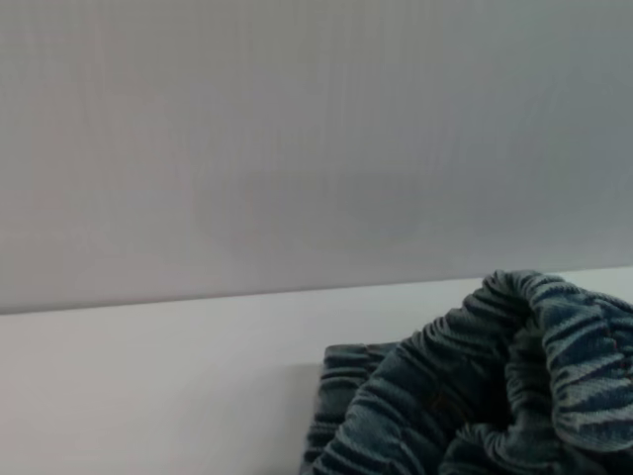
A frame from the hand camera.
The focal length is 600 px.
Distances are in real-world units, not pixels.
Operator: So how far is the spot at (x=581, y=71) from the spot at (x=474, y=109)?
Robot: 4.2 centimeters
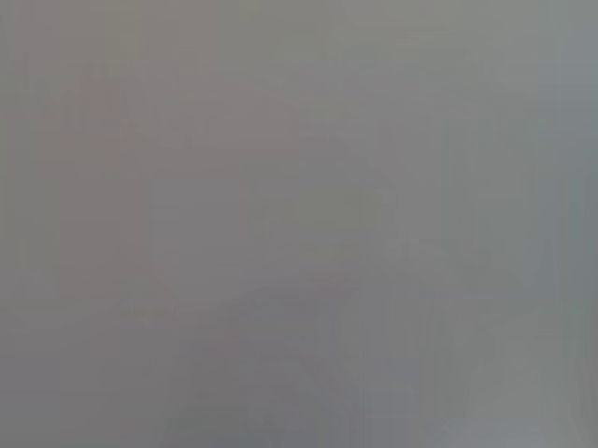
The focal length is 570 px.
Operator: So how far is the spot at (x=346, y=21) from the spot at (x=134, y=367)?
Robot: 26.5 centimeters
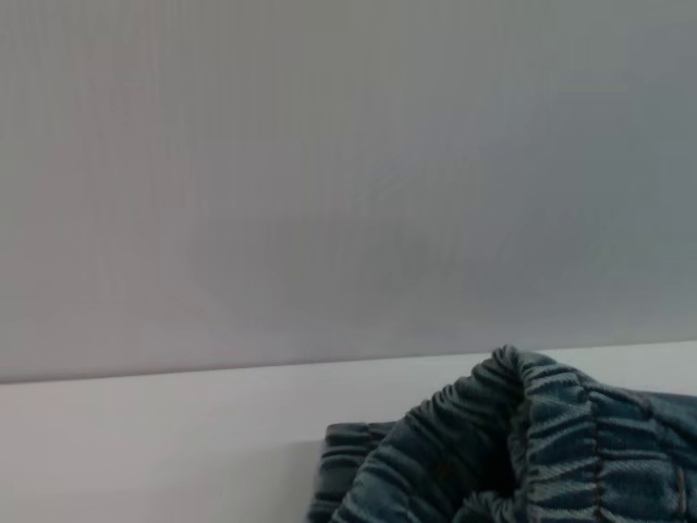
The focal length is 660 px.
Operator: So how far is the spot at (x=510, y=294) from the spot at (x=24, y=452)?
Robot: 22.6 centimeters
